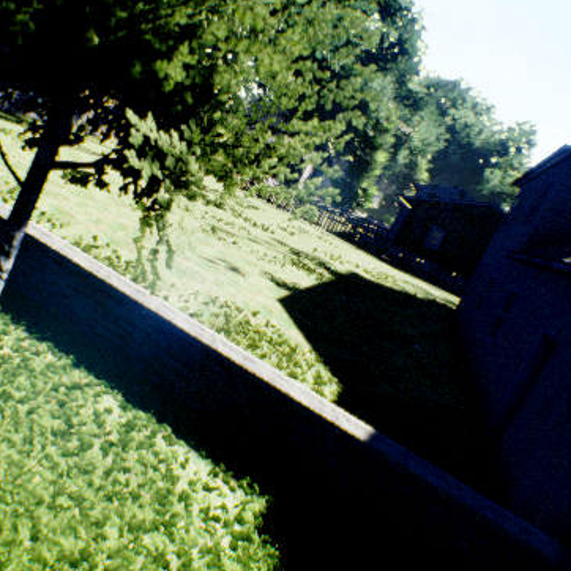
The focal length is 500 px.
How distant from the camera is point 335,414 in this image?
17.7 feet

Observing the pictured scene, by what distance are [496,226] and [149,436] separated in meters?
35.7

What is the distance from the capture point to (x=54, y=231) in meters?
9.14

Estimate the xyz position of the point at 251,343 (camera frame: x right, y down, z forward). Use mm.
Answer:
(-582, 900, 8440)

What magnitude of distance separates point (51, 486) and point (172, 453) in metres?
1.25

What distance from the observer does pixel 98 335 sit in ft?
19.9

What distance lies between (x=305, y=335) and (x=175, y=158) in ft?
22.8

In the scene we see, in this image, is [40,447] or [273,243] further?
[273,243]

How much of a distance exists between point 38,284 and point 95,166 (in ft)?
10.00

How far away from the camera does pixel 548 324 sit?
948 cm

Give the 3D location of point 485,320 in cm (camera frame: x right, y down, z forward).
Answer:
(604, 98, 1593)

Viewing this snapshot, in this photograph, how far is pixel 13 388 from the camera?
450 centimetres

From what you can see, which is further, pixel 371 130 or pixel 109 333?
pixel 371 130

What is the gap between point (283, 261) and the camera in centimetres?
1702

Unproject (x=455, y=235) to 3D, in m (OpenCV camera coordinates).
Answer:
(12.19, -3.81, 37.04)

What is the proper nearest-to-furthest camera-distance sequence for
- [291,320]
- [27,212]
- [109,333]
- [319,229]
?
[27,212] → [109,333] → [291,320] → [319,229]

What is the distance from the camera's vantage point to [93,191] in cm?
1368

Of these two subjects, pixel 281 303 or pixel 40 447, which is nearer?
pixel 40 447

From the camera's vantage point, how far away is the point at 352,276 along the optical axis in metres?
20.9

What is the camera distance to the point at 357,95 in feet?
14.3

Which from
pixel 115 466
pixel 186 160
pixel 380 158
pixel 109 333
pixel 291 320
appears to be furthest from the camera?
pixel 380 158

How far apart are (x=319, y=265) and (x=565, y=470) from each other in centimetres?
1345

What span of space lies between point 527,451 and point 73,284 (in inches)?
258
